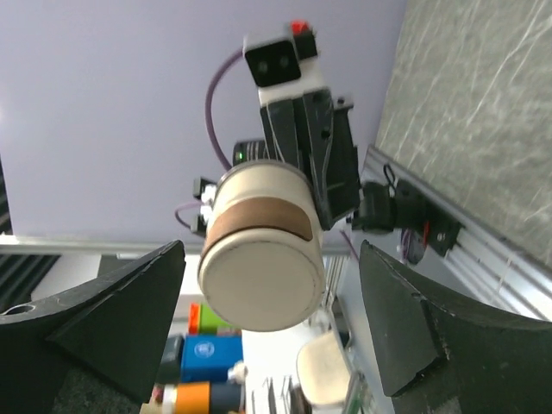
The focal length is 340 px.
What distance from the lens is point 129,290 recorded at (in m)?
0.096

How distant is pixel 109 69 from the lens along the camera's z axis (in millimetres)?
706

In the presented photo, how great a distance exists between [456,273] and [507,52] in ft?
1.072

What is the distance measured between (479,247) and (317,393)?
108.5 centimetres

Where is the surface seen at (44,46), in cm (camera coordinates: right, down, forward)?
(-48.1, -32.1, 67.5)

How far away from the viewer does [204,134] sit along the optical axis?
2.591 ft

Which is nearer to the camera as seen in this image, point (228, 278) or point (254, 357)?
point (228, 278)

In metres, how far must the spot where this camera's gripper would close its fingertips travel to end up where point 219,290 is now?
0.042

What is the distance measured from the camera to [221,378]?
2.442 m

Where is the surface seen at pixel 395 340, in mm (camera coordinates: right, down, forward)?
(33, 39, 98)

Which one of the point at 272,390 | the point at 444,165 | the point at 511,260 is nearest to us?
the point at 511,260

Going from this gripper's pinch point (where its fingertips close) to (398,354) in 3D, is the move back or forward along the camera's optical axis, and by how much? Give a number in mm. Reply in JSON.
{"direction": "back", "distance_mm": 54}

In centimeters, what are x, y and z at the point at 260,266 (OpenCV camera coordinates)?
(-1.1, 2.9, 16.3)

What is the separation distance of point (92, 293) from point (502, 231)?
1.644ft

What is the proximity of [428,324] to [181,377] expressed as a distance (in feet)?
8.927

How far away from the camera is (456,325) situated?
2.48 inches

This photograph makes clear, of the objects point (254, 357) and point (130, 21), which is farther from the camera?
point (254, 357)

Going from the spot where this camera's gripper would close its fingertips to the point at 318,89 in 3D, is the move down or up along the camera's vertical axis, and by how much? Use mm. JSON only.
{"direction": "up", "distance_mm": 109}

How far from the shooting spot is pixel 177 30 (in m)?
0.695

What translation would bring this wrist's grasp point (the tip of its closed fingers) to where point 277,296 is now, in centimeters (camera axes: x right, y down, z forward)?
(0.3, 2.7, 2.2)

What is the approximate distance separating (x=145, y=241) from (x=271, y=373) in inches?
68.58

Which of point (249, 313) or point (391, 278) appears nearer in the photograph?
point (391, 278)

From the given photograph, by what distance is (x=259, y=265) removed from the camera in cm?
16.2

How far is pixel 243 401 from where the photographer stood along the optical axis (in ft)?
7.459

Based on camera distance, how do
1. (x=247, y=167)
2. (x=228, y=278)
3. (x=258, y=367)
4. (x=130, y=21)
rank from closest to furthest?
(x=228, y=278)
(x=247, y=167)
(x=130, y=21)
(x=258, y=367)

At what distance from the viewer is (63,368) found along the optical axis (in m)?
0.068

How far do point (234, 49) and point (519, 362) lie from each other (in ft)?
2.545
